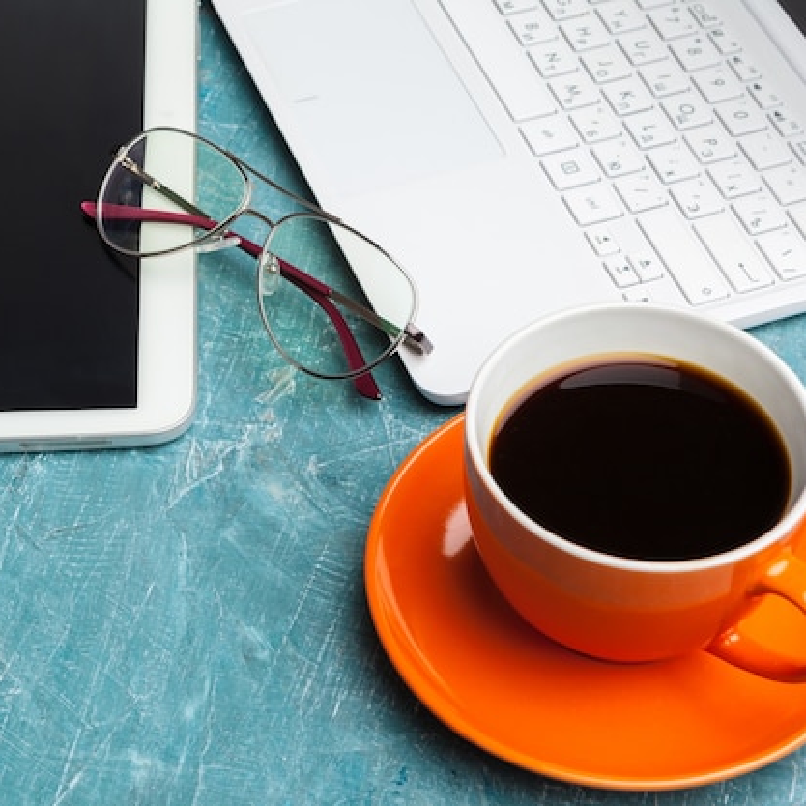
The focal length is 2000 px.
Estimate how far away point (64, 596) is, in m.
0.615
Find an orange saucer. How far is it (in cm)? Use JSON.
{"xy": [578, 689], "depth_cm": 57.1}
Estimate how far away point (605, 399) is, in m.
0.572
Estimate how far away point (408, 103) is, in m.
0.718
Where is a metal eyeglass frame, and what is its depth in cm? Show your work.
Position in the image: (263, 256)
Edge pixels: (113, 159), (426, 352)
Span in the image = √((426 − 113)² + (352 − 159)²) = 368 px
Physical span ≈ 12.4 cm
Depth = focal length × physical span / span in the image = 2000 × 12.4 / 368 = 67.4 cm
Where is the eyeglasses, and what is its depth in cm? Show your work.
Position in the image: (288, 252)
Edge pixels: (115, 155), (428, 348)
Span in the image = √((428 − 115)² + (348 − 155)²) = 368 px
Physical span ≈ 12.5 cm
Depth = focal length × physical span / span in the image = 2000 × 12.5 / 368 = 67.9 cm
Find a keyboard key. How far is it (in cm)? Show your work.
Position in the image: (685, 258)
Edge pixels: (650, 213), (716, 300)
Span in the image = √((716 − 650)² + (300 − 213)²) = 109 px
Physical span ≈ 3.6 cm
Depth = focal length × physical span / span in the image = 2000 × 3.6 / 109 = 66.1 cm
